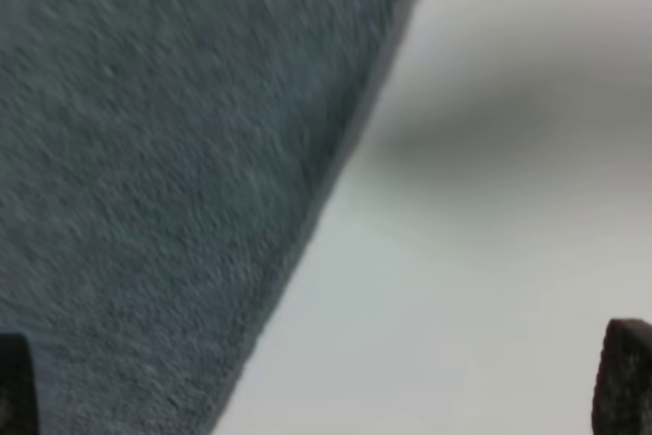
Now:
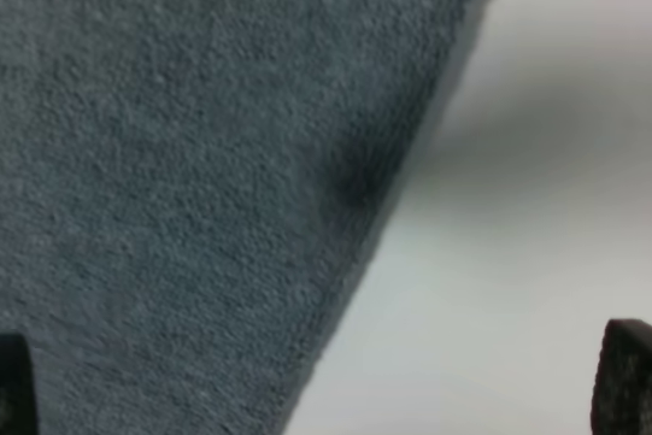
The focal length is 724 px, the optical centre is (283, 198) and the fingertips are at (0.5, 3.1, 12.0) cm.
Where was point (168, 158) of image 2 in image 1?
[115, 145]
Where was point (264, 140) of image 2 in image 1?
[208, 128]
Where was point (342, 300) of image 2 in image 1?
[283, 278]
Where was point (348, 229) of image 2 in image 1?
[287, 211]
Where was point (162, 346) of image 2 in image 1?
[108, 324]
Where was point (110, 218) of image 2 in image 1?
[57, 203]
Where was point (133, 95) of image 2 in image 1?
[81, 86]
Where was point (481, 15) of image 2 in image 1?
[409, 14]
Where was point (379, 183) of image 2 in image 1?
[314, 169]
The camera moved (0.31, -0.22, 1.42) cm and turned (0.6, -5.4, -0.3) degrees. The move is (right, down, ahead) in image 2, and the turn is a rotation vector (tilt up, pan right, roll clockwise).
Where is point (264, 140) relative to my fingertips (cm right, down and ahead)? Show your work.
In image 1: (208, 128)
Lens distortion: small
Corrected for the turn = (208, 128) rotated by (-0.6, 5.4, 0.3) degrees = (277, 136)
Shift in x = 277 - 264 = 13 px
Pixels from centre = 277 - 283 = -6 px
Depth = (focal length * move right - pixels from centre * move ahead) / shift = (724 * 0.31 - (-6) * 1.42) / 13 = (224.44 - (-8.52)) / 13 = 232.96 / 13 = 17.9 cm
Right of the camera = (x - centre x) * depth / focal length = (264 - 283) * 17.9 / 724 = -0.5 cm
Down from the camera = (y - centre y) * depth / focal length = (140 - 198) * 17.9 / 724 = -1.4 cm
Offset = (right, down, depth) - fingertips = (-0.5, -1.4, 17.9) - (0.5, 3.1, 12.0) = (-1.0, -4.5, 5.9) cm
Between the fingers? no
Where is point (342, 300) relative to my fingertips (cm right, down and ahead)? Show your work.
In image 1: (283, 278)
Lens distortion: small
Corrected for the turn = (283, 278) rotated by (-0.6, 5.4, 0.3) degrees = (351, 286)
Shift in y = 286 - 300 = -14 px
Pixels from centre = 286 - 198 = 88 px
Depth = (focal length * move down - pixels from centre * move ahead) / shift = (724 * (-0.22) - 88 * 1.42) / (-14) = (-159.28 - 124.96) / (-14) = -284.24 / (-14) = 20.3 cm
Right of the camera = (x - centre x) * depth / focal length = (342 - 283) * 20.3 / 724 = 1.7 cm
Down from the camera = (y - centre y) * depth / focal length = (300 - 198) * 20.3 / 724 = 2.9 cm
Offset = (right, down, depth) - fingertips = (1.7, 2.9, 20.3) - (0.5, 3.1, 12.0) = (1.2, -0.2, 8.3) cm
Between the fingers? no
